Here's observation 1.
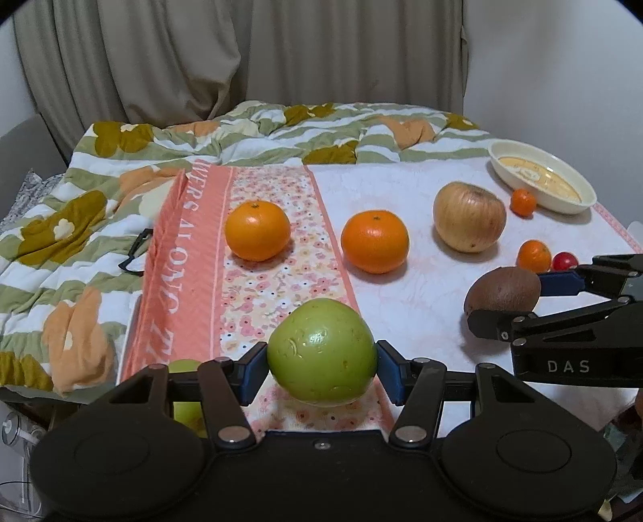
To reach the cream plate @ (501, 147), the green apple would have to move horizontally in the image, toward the right.
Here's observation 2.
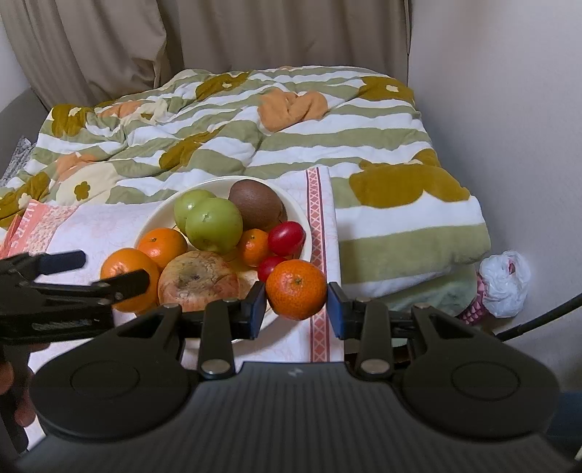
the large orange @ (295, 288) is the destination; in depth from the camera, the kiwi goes closer
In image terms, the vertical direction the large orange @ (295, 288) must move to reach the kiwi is up.
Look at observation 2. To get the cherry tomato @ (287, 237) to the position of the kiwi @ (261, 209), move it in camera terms 3cm left, 3cm up and 3cm forward.
